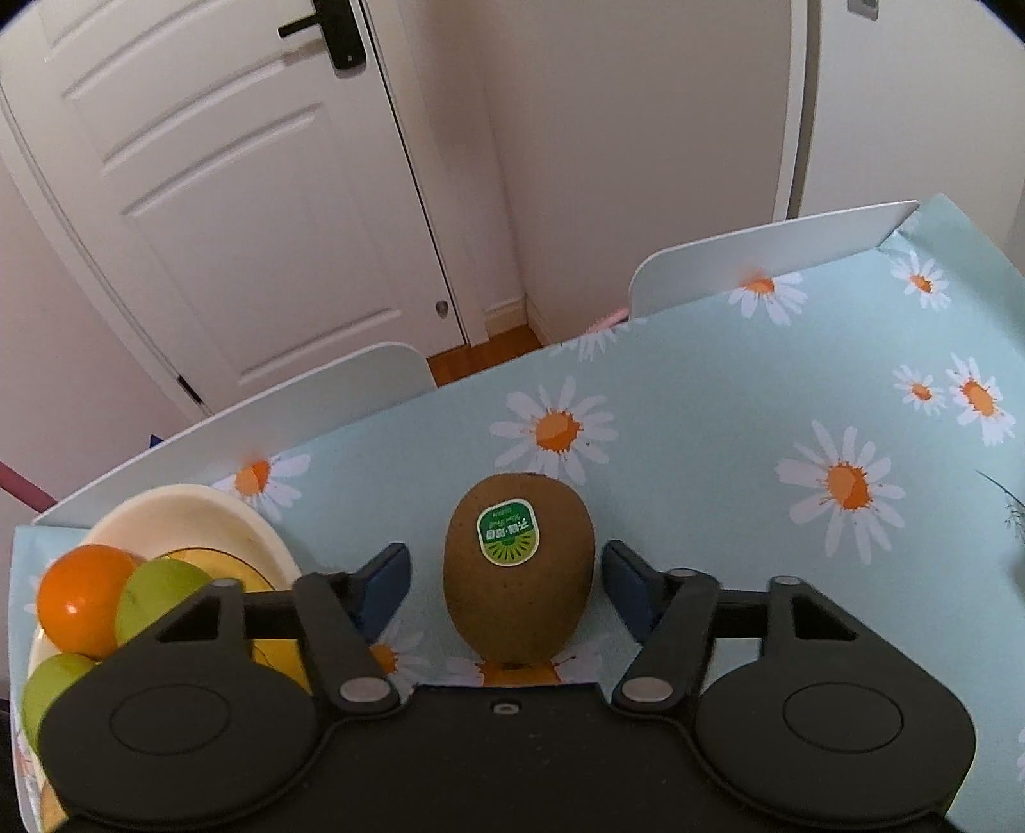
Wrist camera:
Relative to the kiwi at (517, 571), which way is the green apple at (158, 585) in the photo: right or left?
left
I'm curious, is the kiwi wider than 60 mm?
no
